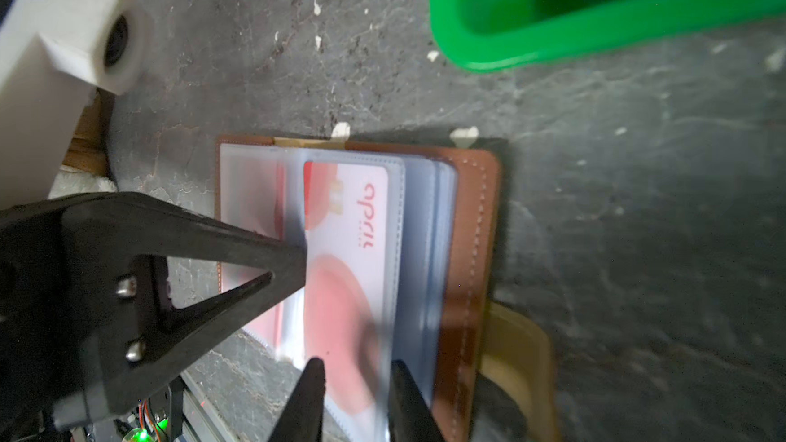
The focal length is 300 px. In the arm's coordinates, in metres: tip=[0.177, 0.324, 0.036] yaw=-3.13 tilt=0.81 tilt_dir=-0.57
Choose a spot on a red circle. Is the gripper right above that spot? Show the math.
Red circle: at (335, 313)
Spot straight below the gripper: (364, 365)
Gap right in the picture ≈ -0.017 m
Gap up in the picture ≈ 0.011 m
Picture right, in the arm's axes = (cos(yaw), sin(yaw)) = (cos(-3.13), sin(-3.13)) = (-1.000, -0.012)
Picture up, in the arm's axes = (-sin(yaw), cos(yaw)) = (0.012, -1.000)
Move = gap right · picture right + gap up · picture up = -0.017 · (-1.000, -0.012) + 0.011 · (0.012, -1.000) = (0.017, -0.011) m
Target = tip + move = (0.177, 0.324) + (0.017, -0.011) = (0.194, 0.313) m
Length of the move = √(0.017² + (-0.011)²) = 0.02025 m
Lined up (within 0.02 m)? 0.02025 ≥ 0.02, so no
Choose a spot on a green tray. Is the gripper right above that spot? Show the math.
Green tray: at (503, 48)
Spot straight below the gripper: (364, 365)
Gap right in the picture ≈ 0.046 m
Gap up in the picture ≈ 0.076 m
Picture right, in the arm's axes = (cos(yaw), sin(yaw)) = (cos(-3.13), sin(-3.13)) = (-1.000, -0.012)
Picture up, in the arm's axes = (-sin(yaw), cos(yaw)) = (0.012, -1.000)
Move = gap right · picture right + gap up · picture up = 0.046 · (-1.000, -0.012) + 0.076 · (0.012, -1.000) = (-0.045, -0.077) m
Target = tip + move = (0.177, 0.324) + (-0.045, -0.077) = (0.132, 0.247) m
Length of the move = √((-0.045)² + (-0.077)²) = 0.089 m
Lined up (within 0.02 m)? 0.089 ≥ 0.02, so no
